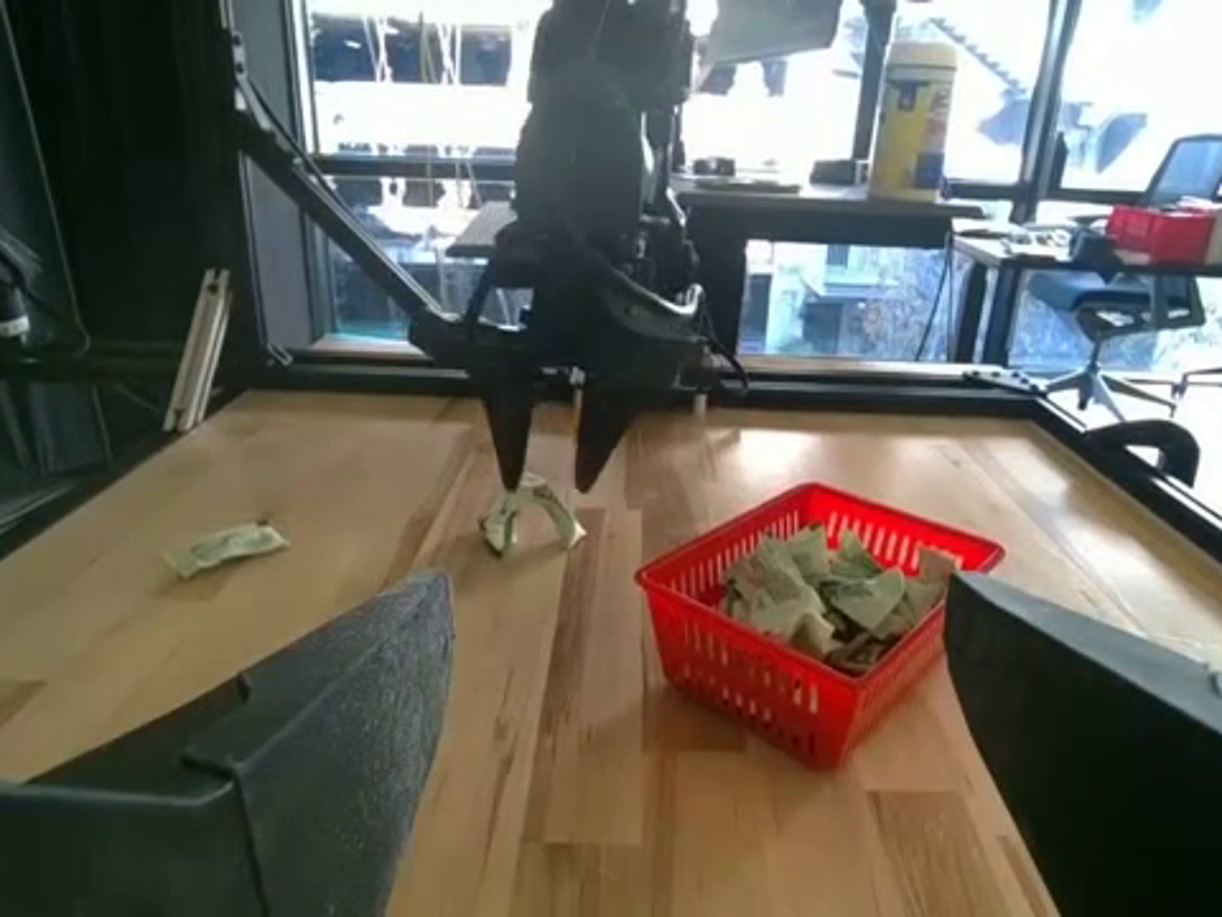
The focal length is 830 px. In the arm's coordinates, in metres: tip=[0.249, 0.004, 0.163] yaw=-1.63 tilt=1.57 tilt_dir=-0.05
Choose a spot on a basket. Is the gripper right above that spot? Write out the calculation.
Basket: at (813, 709)
Spot straight below the gripper: below the image
Gap right in the image: about 0.061 m
Gap up in the image: about 0.167 m
Image right, in the arm's axes = (cos(yaw), sin(yaw)) = (cos(-1.63), sin(-1.63)) = (-0.059, -0.998)
Image up, in the arm's axes = (-sin(yaw), cos(yaw)) = (0.998, -0.059)
Move = gap right * image right + gap up * image up = 0.061 * (-0.059, -0.998) + 0.167 * (0.998, -0.059) = (0.163, -0.071) m
Target = tip + move = (0.249, 0.004) + (0.163, -0.071) = (0.412, -0.067) m
Distance to move = sqrt(0.163^2 + (-0.071)^2) = 0.178 m
Lined up (within 0.02 m)? 0.178 >= 0.02, so no
